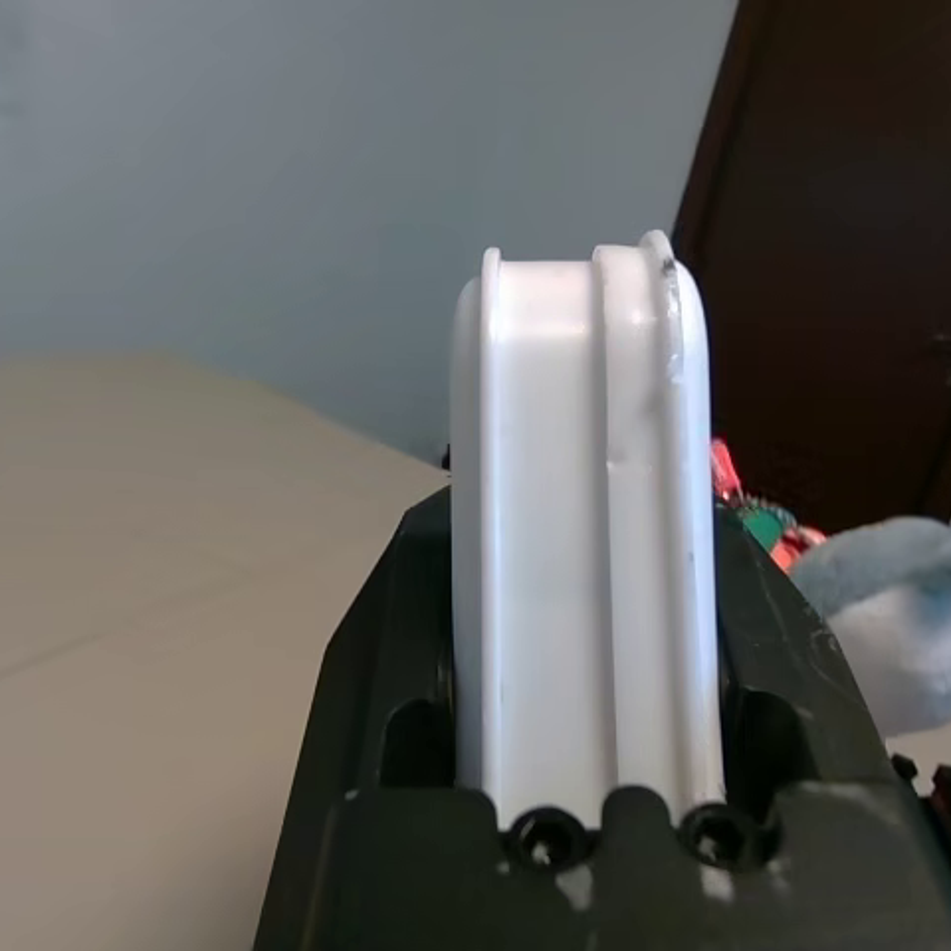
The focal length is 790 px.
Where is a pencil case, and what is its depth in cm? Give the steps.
Position in the image: (589, 535)
Edge pixels: (452, 534), (710, 526)
Size in pixels = √((710 − 452)² + (534 − 526)²) = 258 px
True size ≈ 2.8 cm
Depth = focal length × true size / size in pixels = 790 × 2.8 / 258 = 8.6 cm
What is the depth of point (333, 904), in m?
0.060
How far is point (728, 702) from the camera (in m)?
0.081
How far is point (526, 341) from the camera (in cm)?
8.8
